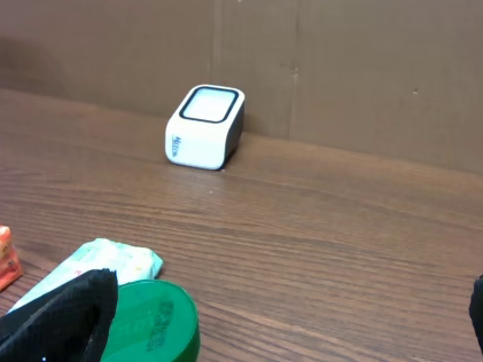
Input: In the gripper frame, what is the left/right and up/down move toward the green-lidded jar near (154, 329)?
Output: Shift 7.5 centimeters left and 9.6 centimeters down.
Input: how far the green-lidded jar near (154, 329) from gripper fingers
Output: That's about 13.9 centimeters.
